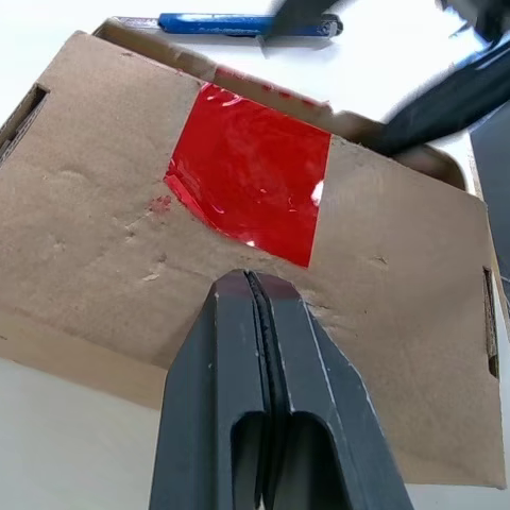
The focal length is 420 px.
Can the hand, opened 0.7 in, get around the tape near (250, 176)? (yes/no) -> no
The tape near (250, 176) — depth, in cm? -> It's 11.9 cm away.
